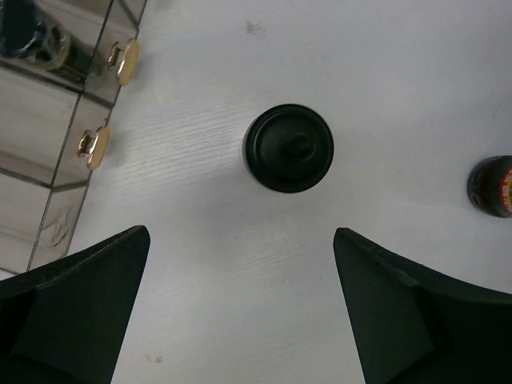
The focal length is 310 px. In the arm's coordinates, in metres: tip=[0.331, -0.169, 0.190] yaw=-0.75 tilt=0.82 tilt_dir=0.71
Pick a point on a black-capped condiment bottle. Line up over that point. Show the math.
Black-capped condiment bottle: at (490, 183)
Spot straight below the gripper: (228, 202)
Offset right in the picture: about 0.257 m
Offset up in the picture: about 0.021 m
Picture right, in the arm's axes = (cos(yaw), sin(yaw)) = (cos(-0.75), sin(-0.75)) = (0.732, -0.682)
Picture up, in the arm's axes = (-sin(yaw), cos(yaw)) = (0.682, 0.732)
Move = offset right * picture right + offset up * picture up = 0.257 * (0.732, -0.682) + 0.021 * (0.682, 0.732) = (0.202, -0.160) m
New position = tip + move = (0.331, -0.169) + (0.202, -0.160) = (0.533, -0.329) m
Length of the move = sqrt(0.202^2 + (-0.160)^2) = 0.258 m
Lined up before the move (within 0.02 m)? 0.258 >= 0.02, so no
